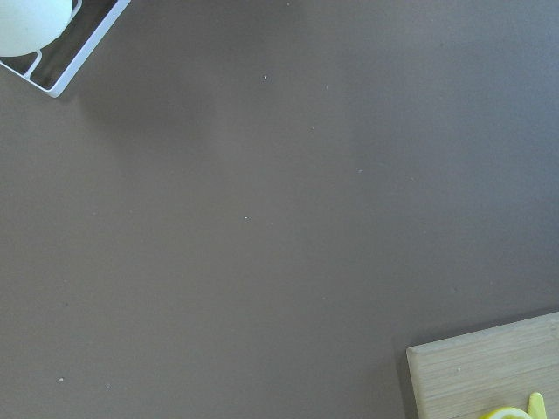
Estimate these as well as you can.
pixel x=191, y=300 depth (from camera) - 14.1 inches
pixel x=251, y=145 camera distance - 14.9 inches
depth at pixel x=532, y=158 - 16.2 inches
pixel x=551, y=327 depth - 14.9 inches
